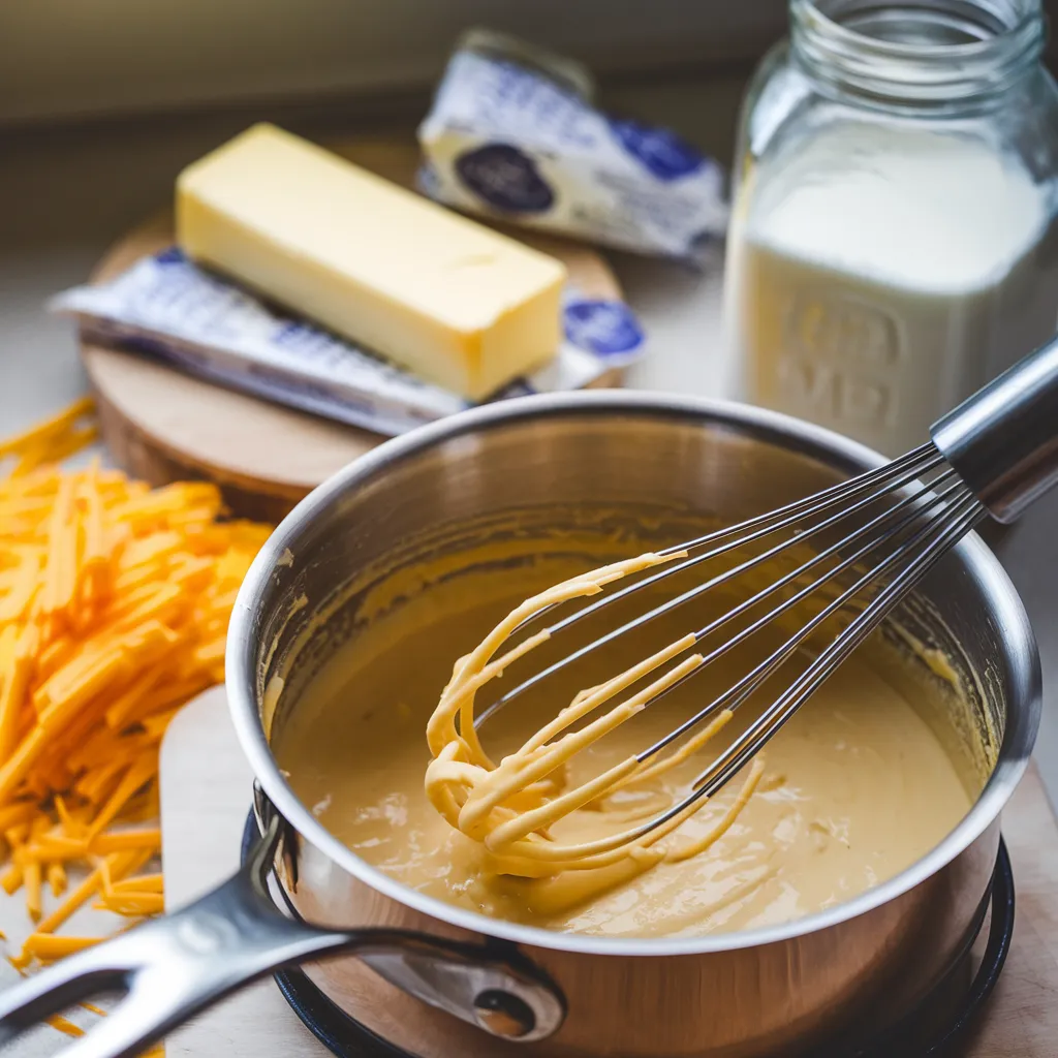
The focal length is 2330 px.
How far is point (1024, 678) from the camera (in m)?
0.464
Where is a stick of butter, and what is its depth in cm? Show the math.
Location: (370, 260)
Endpoints: (180, 175), (558, 346)
Size in pixels = √((558 − 180)² + (346 − 175)²) = 415 px
Physical size ≈ 11.0 cm
Depth = focal length × physical size / size in pixels = 2330 × 11.0 / 415 = 61.8 cm
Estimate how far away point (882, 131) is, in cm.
56.5
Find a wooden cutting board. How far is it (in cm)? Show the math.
Location: (246, 425)
Endpoints: (111, 449), (584, 247)
Size in pixels = √((584 − 111)² + (449 − 247)²) = 514 px
Physical size ≈ 13.5 cm
Depth = focal length × physical size / size in pixels = 2330 × 13.5 / 514 = 61.2 cm
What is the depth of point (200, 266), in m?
0.649
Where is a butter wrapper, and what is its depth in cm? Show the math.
Location: (307, 350)
Endpoints: (49, 308), (628, 363)
Size in pixels = √((628 − 49)² + (363 − 308)²) = 582 px
Physical size ≈ 15.6 cm
Depth = focal length × physical size / size in pixels = 2330 × 15.6 / 582 = 62.5 cm
